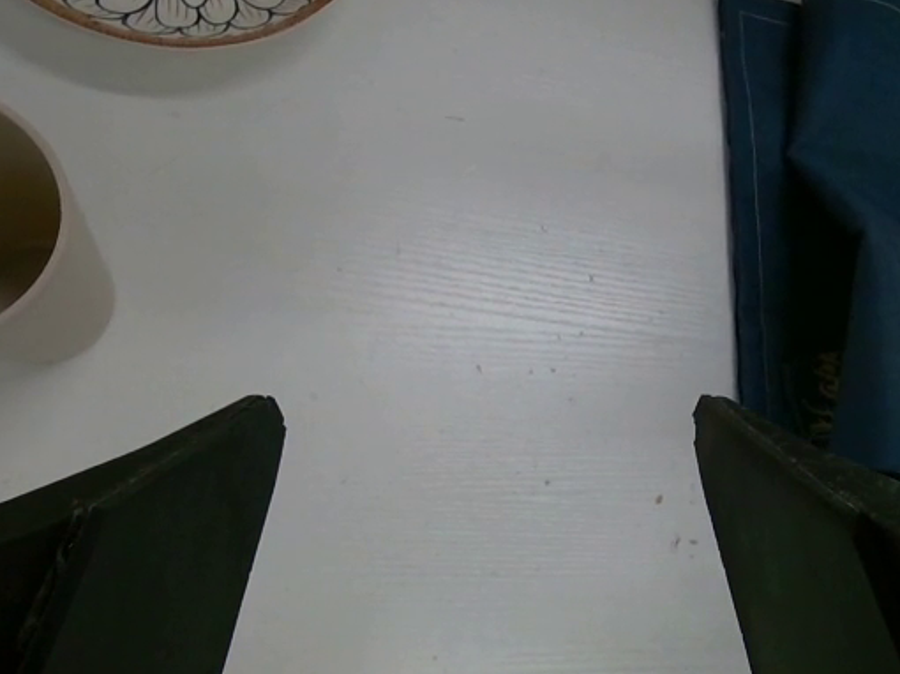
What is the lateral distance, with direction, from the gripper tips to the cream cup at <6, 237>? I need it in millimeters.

223 mm left

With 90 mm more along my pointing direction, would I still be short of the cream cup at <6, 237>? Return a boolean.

true

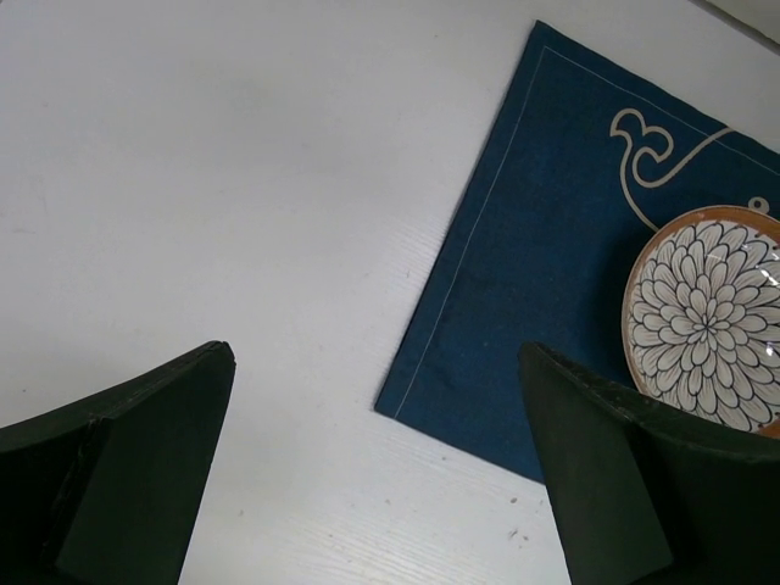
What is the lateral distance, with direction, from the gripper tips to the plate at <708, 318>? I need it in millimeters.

288 mm right

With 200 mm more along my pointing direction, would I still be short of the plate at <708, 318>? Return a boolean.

false

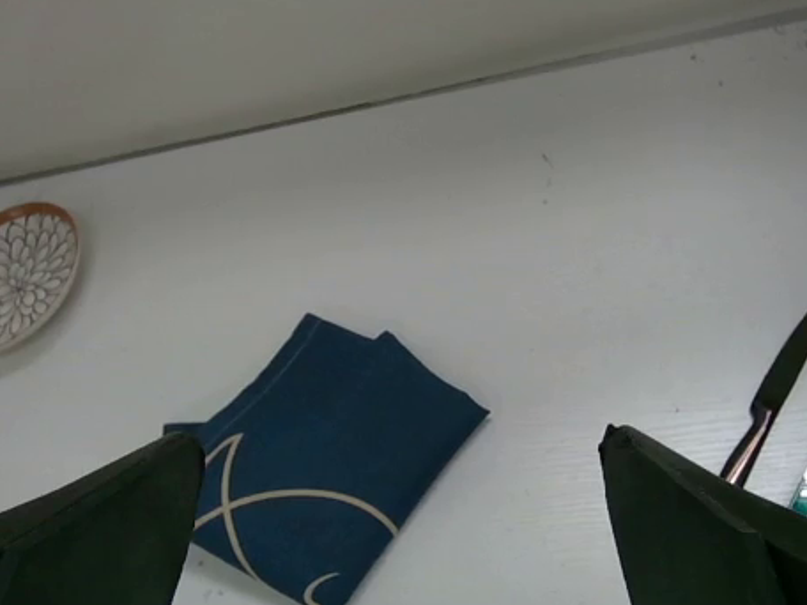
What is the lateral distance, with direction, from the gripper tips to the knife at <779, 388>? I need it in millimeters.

264 mm right

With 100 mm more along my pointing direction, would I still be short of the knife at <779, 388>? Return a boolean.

true

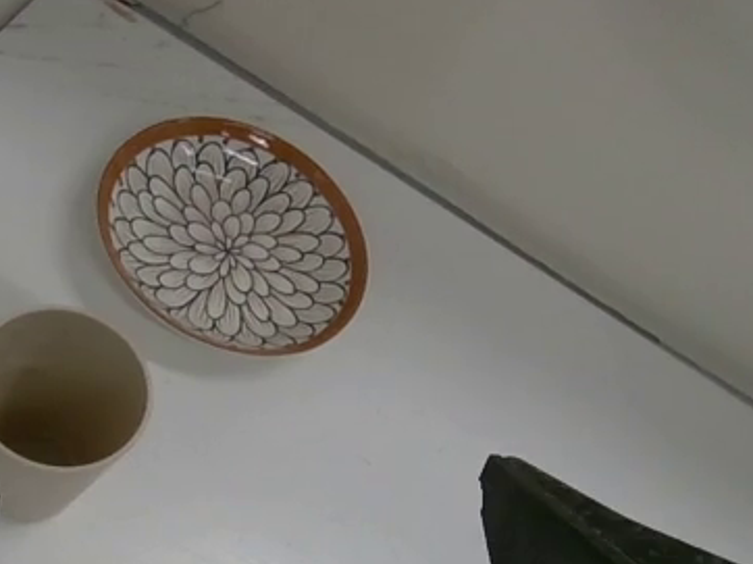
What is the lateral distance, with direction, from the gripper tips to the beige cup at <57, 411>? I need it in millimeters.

116 mm left

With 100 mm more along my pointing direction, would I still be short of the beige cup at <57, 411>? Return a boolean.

true

